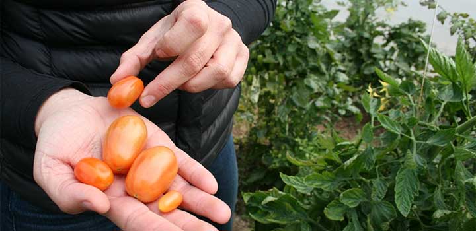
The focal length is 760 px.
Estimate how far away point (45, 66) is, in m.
0.64
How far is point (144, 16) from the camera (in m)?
0.66
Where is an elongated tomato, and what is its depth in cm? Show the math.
Location: (123, 142)
Edges: (112, 171), (135, 115)
Apparent size = sqrt((135 - 112)^2 + (171 - 115)^2) = 61 px
Real size ≈ 5.0 cm
Distance from the camera = focal length * real size / apparent size = 760 * 5.0 / 61 = 62.3 cm
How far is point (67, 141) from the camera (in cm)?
60.3
